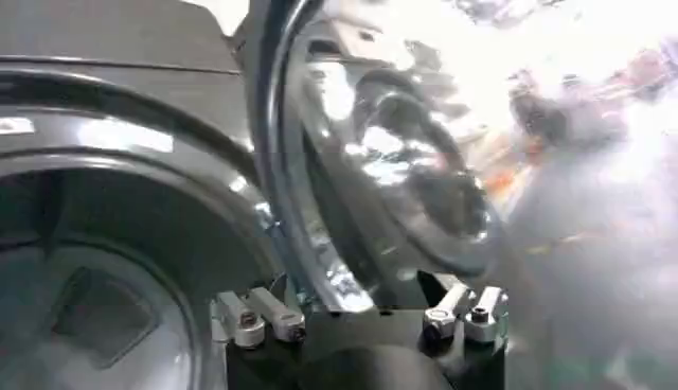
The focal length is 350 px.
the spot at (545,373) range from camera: 32.5 inches.
